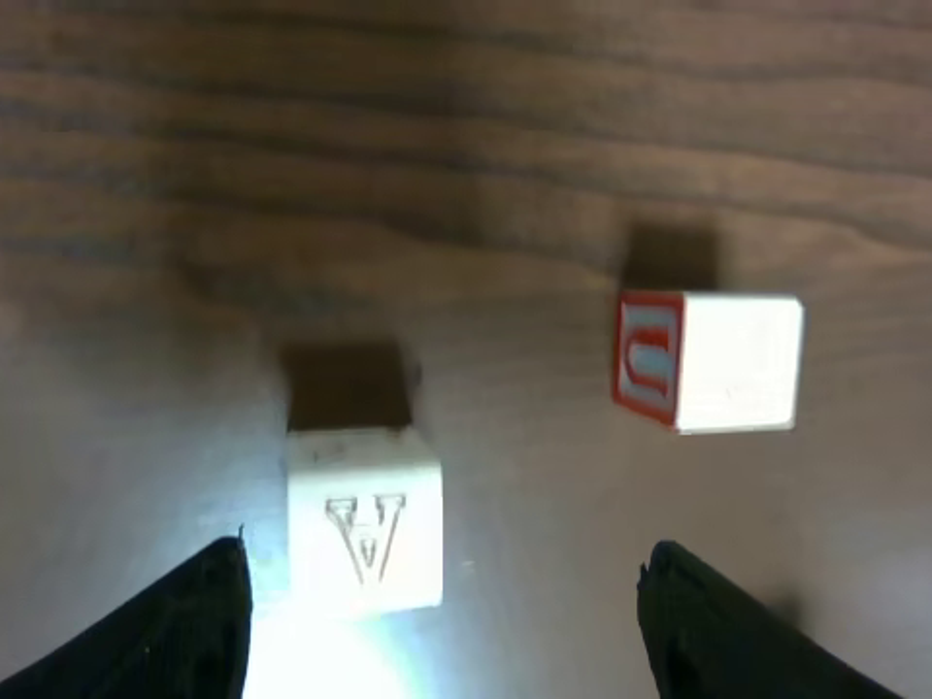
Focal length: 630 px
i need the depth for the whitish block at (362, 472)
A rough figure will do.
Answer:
12 centimeters
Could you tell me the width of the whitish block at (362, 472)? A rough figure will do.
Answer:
3 centimeters
